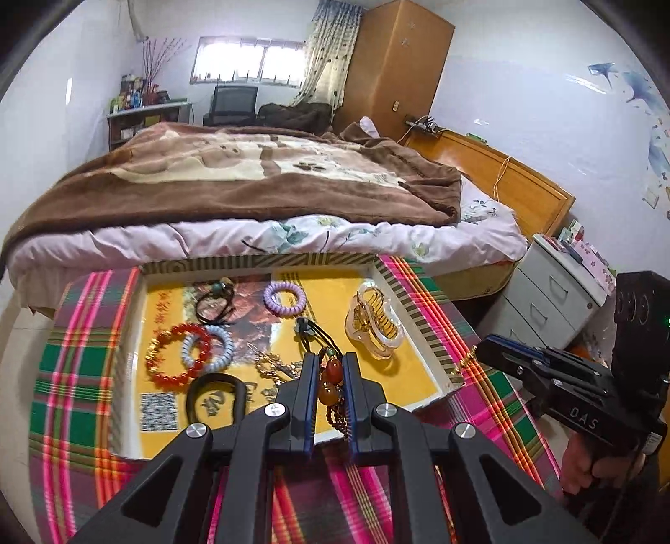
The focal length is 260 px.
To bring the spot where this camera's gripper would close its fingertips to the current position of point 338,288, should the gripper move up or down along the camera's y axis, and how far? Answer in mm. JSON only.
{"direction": "up", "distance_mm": 40}

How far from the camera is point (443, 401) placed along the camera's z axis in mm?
245

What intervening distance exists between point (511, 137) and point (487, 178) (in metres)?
0.356

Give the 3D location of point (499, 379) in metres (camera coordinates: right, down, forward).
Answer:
(0.229, 0.118, 0.285)

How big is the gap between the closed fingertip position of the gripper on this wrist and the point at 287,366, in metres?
0.121

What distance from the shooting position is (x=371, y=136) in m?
1.674

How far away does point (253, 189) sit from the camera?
2.120ft

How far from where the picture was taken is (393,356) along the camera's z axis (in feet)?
0.915

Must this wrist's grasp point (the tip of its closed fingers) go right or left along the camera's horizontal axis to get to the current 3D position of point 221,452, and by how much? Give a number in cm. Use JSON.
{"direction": "left", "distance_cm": 3.4}

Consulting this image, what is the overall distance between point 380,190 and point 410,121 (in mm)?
1372

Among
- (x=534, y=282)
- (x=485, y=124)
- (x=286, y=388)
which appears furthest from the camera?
(x=485, y=124)

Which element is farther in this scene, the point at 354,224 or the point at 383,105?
the point at 383,105

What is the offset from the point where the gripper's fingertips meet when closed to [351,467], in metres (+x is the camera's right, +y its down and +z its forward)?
(0.017, 0.112, 0.050)

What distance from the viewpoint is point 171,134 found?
1.052 m

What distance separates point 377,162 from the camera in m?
1.416

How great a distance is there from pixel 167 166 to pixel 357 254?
0.698 meters

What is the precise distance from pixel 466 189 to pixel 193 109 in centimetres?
242.5

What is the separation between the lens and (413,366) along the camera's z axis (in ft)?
0.903

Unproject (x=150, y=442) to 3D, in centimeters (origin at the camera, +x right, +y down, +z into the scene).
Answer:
(-15.0, 12.4, 14.6)

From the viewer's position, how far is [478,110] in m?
1.268

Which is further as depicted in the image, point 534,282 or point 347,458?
point 534,282

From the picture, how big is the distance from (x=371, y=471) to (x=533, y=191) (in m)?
1.504

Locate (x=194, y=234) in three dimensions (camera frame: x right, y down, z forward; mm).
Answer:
(-276, -118, 455)

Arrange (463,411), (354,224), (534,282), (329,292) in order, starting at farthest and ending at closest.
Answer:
(534,282), (354,224), (329,292), (463,411)

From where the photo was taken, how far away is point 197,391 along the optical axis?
18.8cm

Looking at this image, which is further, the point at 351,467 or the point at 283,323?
the point at 283,323
